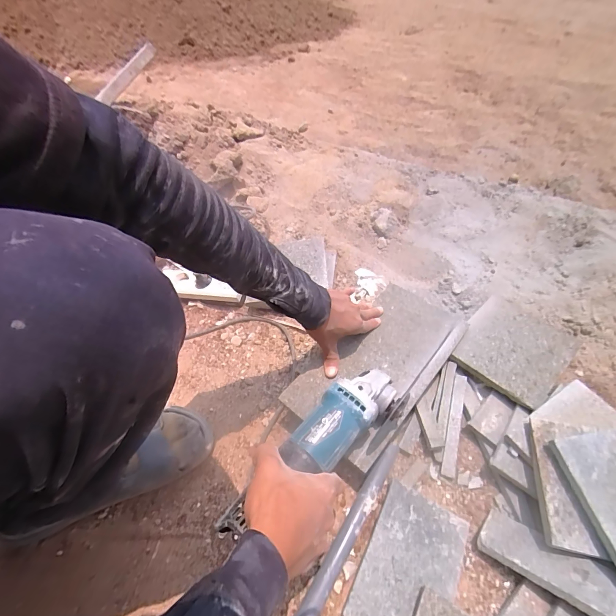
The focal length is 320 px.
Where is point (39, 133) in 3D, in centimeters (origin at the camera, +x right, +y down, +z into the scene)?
(-13.9, -9.0, 16.7)

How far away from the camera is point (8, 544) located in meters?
0.40

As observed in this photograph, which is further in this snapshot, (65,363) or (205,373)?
(205,373)

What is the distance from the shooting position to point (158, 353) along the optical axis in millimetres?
161

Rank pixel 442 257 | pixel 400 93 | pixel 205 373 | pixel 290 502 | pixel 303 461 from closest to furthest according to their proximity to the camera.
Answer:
pixel 290 502 < pixel 303 461 < pixel 205 373 < pixel 442 257 < pixel 400 93

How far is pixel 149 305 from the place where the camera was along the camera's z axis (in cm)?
15.7

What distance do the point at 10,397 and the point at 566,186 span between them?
3.867 feet

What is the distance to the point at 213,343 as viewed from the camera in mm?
612

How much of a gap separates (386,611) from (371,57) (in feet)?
7.38

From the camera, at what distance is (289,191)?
861mm

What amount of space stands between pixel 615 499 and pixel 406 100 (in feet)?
4.87

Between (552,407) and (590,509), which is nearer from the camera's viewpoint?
(590,509)

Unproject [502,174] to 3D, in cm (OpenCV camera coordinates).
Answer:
(61.8, -42.2, 102.7)

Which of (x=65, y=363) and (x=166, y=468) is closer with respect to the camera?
(x=65, y=363)

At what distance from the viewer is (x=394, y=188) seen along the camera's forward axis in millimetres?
839

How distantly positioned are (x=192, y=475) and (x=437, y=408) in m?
0.37

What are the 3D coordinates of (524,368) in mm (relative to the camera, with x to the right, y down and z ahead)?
(326, 91, 486)

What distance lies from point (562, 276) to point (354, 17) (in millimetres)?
2324

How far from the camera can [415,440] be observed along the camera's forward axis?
1.550 feet

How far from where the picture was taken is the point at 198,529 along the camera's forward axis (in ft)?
1.36

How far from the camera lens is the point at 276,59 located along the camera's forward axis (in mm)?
1877

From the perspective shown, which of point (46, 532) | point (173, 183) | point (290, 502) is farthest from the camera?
point (46, 532)

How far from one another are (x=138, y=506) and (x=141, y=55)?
1190mm
